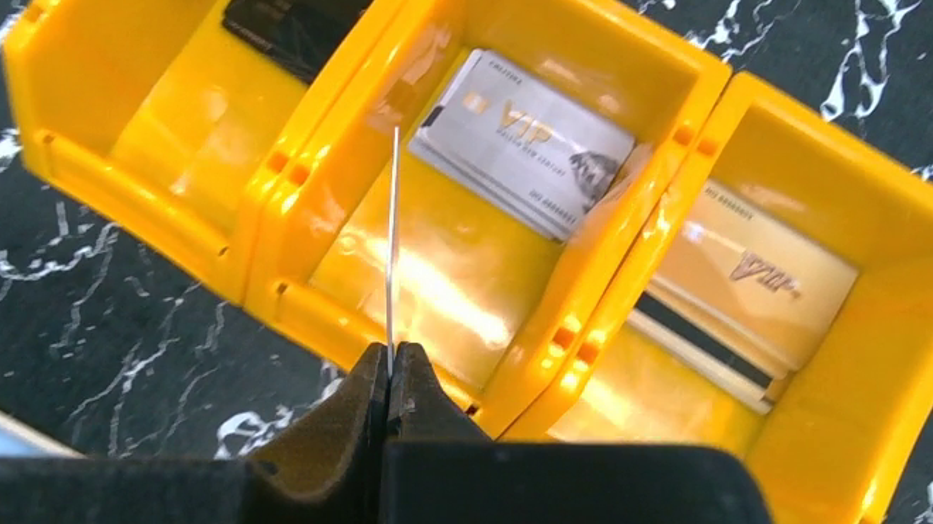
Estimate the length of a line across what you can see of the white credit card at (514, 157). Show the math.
True size ≈ 6.1 cm
Endpoints: (488, 200), (555, 92)
Size in the image = √((555 − 488)² + (200 − 92)²) = 127 px
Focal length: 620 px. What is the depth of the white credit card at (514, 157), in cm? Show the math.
Distance from the camera = focal length × true size / size in the image = 620 × 6.1 / 127 = 29.8 cm
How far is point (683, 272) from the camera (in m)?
0.284
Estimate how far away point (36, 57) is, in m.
0.236
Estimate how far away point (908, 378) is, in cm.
22.0
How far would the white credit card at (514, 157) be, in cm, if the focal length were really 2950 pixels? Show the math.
Distance from the camera = focal length × true size / size in the image = 2950 × 6.1 / 127 = 141.7 cm
